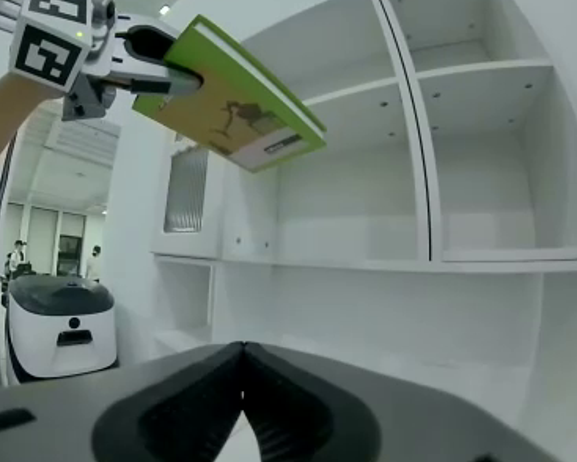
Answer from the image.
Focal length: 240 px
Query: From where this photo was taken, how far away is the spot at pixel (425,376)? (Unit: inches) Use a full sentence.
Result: Along the camera's viewing axis, the spot at pixel (425,376) is 19.9 inches out.
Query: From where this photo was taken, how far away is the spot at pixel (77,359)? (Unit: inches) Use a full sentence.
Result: Along the camera's viewing axis, the spot at pixel (77,359) is 29.5 inches out.
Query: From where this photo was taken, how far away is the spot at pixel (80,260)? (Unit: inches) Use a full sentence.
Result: Along the camera's viewing axis, the spot at pixel (80,260) is 134.4 inches out.
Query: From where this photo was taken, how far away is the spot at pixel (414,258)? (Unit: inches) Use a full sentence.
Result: Along the camera's viewing axis, the spot at pixel (414,258) is 21.6 inches out.
